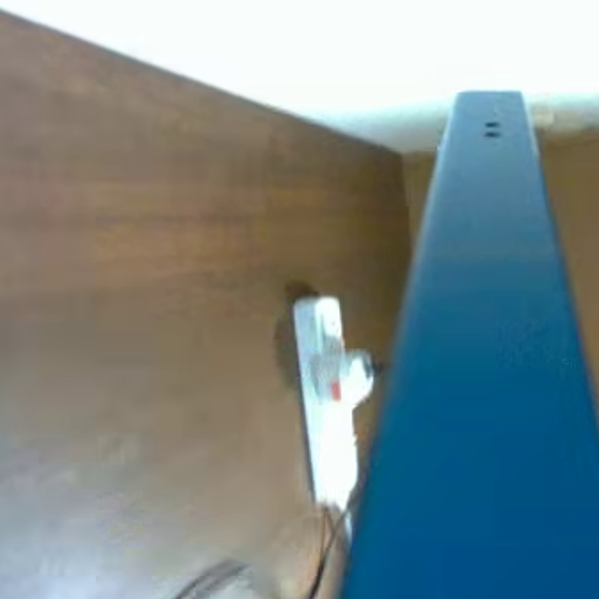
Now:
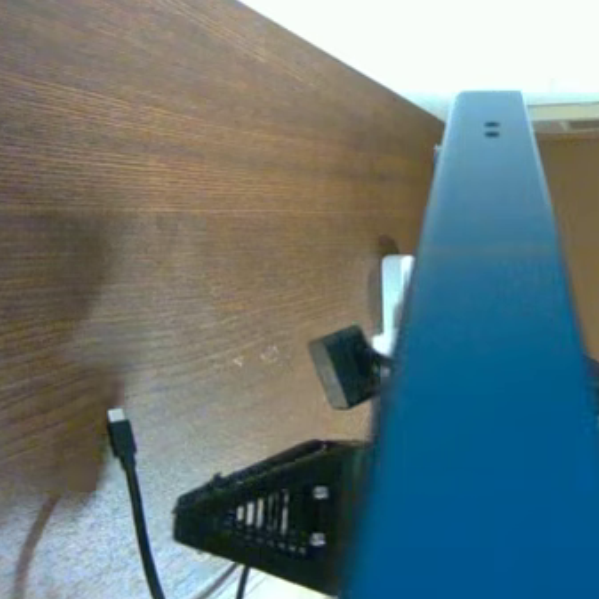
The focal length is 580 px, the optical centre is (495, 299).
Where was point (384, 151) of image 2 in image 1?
[287, 184]
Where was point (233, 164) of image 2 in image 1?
[44, 227]
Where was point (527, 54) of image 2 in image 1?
[428, 62]
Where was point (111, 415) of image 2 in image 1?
out of view
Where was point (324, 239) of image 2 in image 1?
[203, 297]
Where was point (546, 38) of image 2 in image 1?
[443, 42]
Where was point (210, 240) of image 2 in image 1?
[9, 328]
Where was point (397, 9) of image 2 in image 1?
[246, 21]
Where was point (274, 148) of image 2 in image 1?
[113, 200]
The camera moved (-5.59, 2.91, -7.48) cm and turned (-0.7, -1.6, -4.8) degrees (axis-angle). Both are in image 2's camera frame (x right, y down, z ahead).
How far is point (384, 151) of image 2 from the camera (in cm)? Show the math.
Same point in image 1: (287, 184)
Lens distortion: small
Without the rotation = (287, 184) rotated by (0.7, 1.6, 4.8) degrees = (315, 161)
Shift in x = 315 - 384 = -69 px
Pixels from centre = 315 - 495 = -180 px
Depth = (focal length × move right - pixels from centre × move ahead) / shift = (580 × (-5.59) - (-180) × (-7.48)) / (-69) = (-3242.2 - 1346.4) / (-69) = -4588.6 / (-69) = 66.5 cm
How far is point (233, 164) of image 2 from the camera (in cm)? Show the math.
Same point in image 1: (44, 227)
Lens distortion: too large to triangulate
Depth by eye ≈ 39.7 cm
